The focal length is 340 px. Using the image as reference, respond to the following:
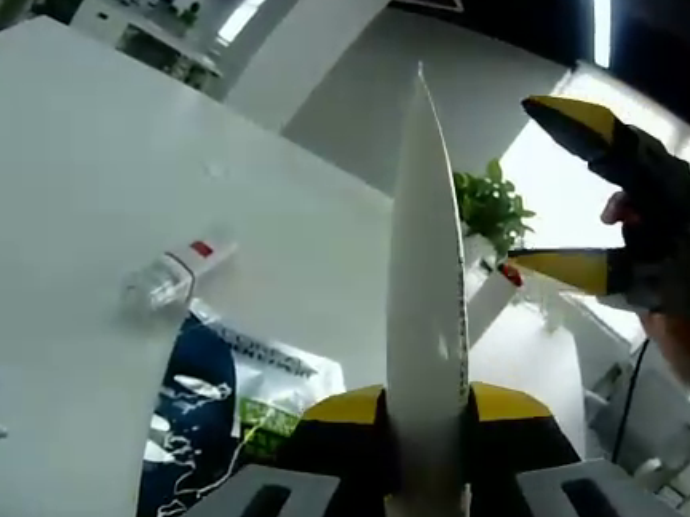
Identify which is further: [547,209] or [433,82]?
[433,82]

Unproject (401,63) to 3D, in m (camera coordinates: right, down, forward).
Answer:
(0.470, -1.877, 2.848)

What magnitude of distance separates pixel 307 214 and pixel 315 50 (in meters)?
2.50

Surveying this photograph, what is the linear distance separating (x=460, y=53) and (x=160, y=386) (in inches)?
128.78

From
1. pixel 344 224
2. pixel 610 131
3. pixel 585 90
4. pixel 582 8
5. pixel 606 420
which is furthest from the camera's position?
pixel 585 90

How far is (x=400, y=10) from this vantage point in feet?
9.80

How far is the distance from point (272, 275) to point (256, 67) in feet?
8.32

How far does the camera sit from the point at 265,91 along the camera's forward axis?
2.48 m

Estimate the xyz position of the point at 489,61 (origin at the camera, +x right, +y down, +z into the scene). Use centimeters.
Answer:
(119.0, -173.2, 240.1)

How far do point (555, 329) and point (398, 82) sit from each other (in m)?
2.61

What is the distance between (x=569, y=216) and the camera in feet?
6.70

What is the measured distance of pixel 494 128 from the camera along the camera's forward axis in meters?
2.35

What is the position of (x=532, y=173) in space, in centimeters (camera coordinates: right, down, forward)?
(138.8, -63.8, 220.1)

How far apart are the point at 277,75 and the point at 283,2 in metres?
0.65

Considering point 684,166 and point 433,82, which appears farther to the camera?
point 433,82

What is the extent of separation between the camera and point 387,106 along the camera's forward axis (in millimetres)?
2860

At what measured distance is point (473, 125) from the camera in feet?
8.01

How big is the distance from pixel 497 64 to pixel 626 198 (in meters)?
2.97

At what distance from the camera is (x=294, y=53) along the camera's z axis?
2357 millimetres

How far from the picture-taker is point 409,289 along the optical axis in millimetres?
101

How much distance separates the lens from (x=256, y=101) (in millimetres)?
2485

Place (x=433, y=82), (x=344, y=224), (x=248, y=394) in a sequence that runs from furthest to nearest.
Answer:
1. (x=433, y=82)
2. (x=344, y=224)
3. (x=248, y=394)

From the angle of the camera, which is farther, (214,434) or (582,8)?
(582,8)
